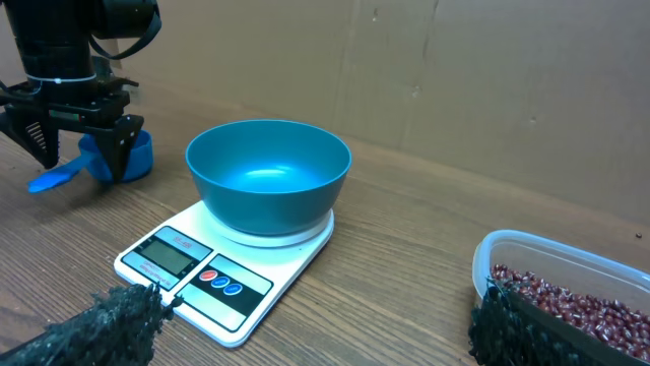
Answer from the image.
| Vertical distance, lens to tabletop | 9.9 in. |
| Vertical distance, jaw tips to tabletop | 6.9 in. |
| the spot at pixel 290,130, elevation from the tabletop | 3.8 in. |
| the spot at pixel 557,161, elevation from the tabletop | 2.3 in. |
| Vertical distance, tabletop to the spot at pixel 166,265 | 0.7 in. |
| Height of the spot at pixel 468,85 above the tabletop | 5.6 in. |
